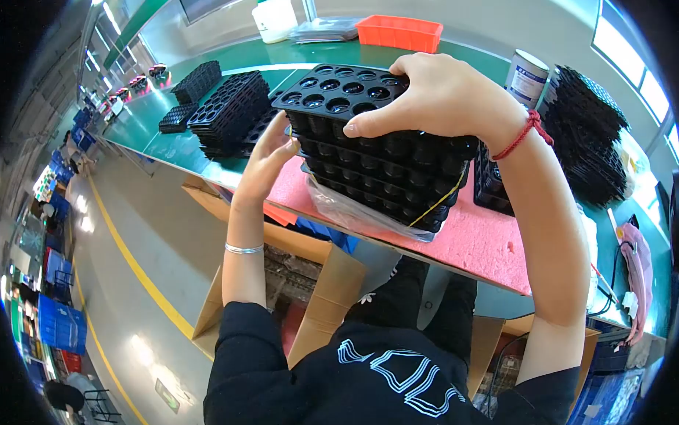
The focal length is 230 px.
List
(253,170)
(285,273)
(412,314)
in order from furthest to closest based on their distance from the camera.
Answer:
(285,273)
(412,314)
(253,170)

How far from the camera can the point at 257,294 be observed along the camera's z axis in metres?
0.311

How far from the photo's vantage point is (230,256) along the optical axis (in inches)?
12.25

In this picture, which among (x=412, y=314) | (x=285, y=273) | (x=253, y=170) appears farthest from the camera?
(x=285, y=273)

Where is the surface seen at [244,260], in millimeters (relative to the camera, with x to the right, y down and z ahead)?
(-143, 71, 314)

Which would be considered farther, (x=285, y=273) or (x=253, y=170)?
(x=285, y=273)

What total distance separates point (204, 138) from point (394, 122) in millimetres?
443

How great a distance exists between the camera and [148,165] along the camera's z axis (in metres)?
1.609

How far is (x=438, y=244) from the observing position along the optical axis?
0.292 meters

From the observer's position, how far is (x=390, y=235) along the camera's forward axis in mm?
306

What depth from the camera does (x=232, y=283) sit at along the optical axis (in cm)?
30.4

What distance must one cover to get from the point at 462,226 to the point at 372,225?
13.6 centimetres

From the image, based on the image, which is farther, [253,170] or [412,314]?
[412,314]

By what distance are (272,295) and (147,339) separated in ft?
3.758

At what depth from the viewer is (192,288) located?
1458mm

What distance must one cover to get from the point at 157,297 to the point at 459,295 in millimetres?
1643

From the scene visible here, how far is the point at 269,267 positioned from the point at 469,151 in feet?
3.333

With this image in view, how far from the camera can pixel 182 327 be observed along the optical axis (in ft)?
3.303

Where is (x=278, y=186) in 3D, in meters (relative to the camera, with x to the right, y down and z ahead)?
(-0.102, -0.043, 0.372)

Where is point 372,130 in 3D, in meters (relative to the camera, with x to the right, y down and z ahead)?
(0.024, -0.060, 0.157)

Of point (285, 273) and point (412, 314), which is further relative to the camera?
point (285, 273)

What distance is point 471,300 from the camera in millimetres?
689

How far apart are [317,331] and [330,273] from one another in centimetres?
21.0
